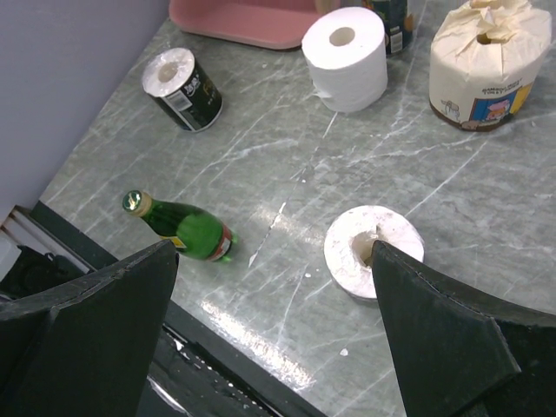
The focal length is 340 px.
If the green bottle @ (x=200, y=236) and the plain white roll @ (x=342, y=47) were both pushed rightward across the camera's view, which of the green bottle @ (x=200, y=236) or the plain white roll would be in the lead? The plain white roll.
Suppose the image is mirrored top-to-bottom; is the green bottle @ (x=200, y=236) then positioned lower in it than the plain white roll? No.
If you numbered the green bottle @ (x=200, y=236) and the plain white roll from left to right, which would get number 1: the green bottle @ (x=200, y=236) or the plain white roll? The green bottle.
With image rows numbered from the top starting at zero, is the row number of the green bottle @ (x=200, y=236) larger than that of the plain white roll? Yes.
